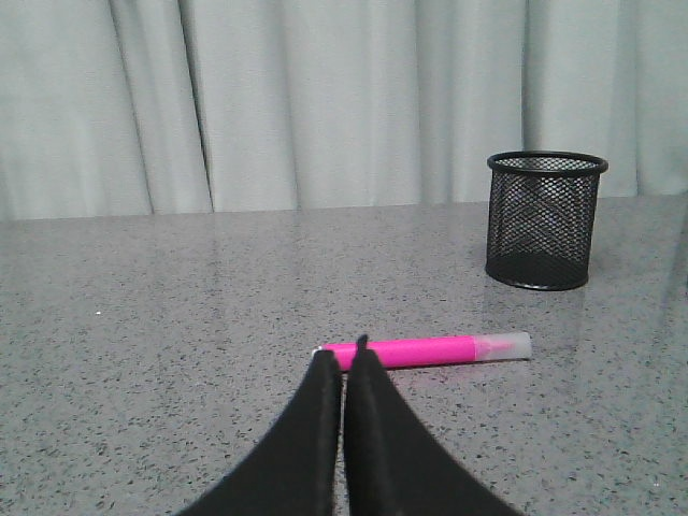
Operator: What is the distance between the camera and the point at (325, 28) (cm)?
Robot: I'd estimate 62.2 centimeters.
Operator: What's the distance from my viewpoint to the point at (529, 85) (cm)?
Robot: It's 67.0 centimeters away.
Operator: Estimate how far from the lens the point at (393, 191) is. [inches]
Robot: Somewhere near 25.9 inches.
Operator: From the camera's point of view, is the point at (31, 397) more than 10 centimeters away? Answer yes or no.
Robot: Yes
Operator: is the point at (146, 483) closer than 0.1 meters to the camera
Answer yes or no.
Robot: No
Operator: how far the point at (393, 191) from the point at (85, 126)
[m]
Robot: The distance is about 0.361 meters.
